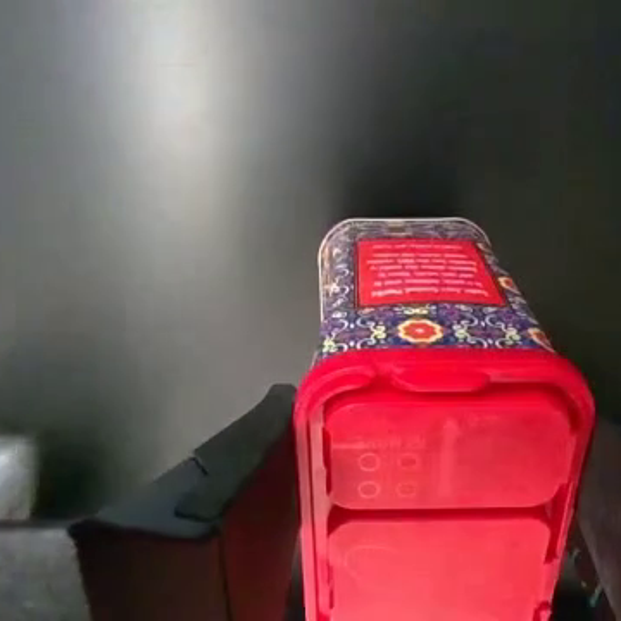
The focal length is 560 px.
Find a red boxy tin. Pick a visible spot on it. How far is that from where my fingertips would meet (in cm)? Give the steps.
Where the fingertips would meet: pixel (431, 414), depth ≈ 11.0 cm
Red boxy tin: pixel (445, 407), depth ≈ 8.1 cm
Forward = object depth - fingertip depth = 8.1 - 11.0 = -2.9 cm
Right of the fingertips ≈ 0.0 cm
Down from the fingertips ≈ -0.6 cm
Straight-line distance = √(forward² + right² + down²) = √((-2.9)² + 0.0² + (-0.6)²) = 3.0 cm
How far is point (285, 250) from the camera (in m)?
0.19
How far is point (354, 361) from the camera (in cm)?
8.2
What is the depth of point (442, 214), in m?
0.19
